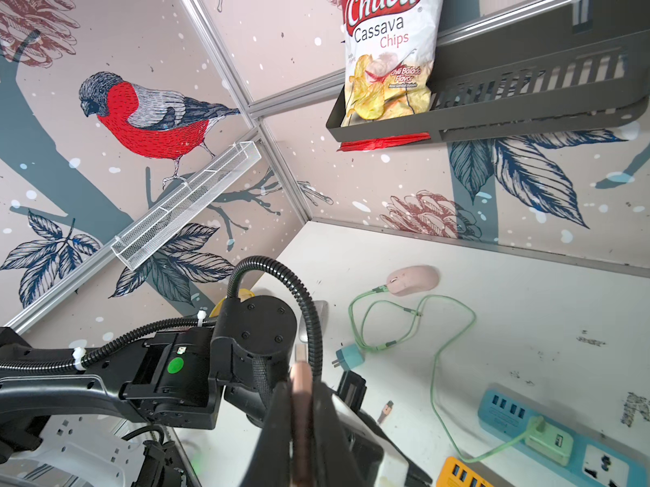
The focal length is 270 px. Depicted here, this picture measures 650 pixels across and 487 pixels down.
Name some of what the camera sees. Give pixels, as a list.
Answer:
- green cable (352,316)

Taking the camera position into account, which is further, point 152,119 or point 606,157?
point 152,119

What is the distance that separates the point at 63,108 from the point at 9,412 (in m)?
0.59

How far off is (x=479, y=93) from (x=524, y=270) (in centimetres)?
35.1

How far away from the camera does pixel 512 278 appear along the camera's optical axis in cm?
58.7

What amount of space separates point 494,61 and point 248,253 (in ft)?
2.58

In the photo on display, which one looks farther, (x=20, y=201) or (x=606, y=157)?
(x=20, y=201)

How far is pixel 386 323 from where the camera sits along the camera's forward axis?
62.3 cm

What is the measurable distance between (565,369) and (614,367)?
54mm

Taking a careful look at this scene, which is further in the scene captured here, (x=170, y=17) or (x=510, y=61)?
(x=170, y=17)

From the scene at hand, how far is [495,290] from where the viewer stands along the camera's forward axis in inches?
22.90

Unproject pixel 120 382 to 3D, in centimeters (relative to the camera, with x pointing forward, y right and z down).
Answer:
(24.3, -19.3, 12.3)

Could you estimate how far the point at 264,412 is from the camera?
261mm

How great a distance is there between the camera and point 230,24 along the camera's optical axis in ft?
2.25

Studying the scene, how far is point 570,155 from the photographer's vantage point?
49.6 cm

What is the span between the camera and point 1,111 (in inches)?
18.96

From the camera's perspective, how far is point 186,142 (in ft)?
2.42

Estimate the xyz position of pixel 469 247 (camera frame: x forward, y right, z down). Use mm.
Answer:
(681, 338, 8)
